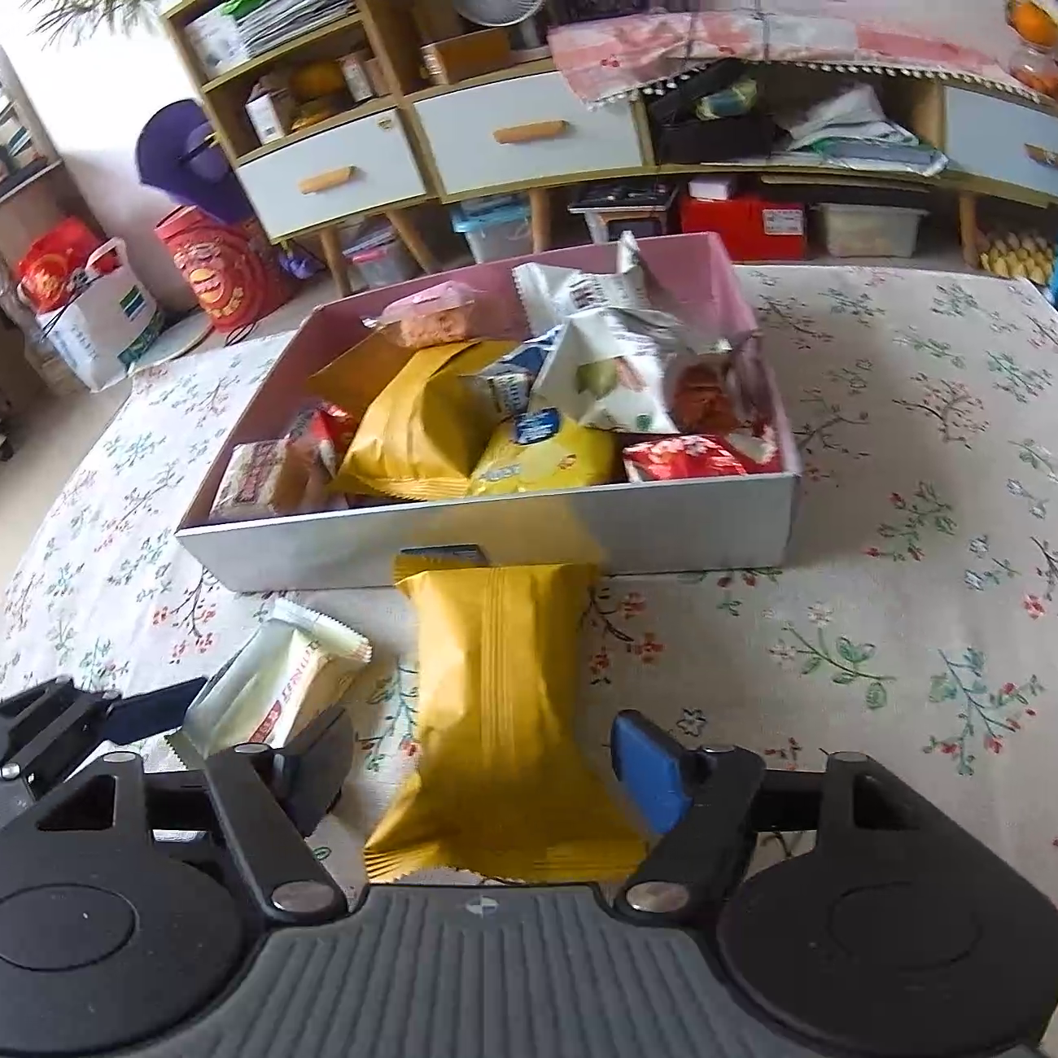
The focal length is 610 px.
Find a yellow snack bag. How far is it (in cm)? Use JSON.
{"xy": [421, 439], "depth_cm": 23.4}
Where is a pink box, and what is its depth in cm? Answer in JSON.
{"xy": [706, 523], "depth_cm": 18.6}
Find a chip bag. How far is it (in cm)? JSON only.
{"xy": [538, 449], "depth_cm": 22.2}
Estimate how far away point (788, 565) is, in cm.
20.1
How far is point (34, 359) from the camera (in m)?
1.470
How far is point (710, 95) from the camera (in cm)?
66.8
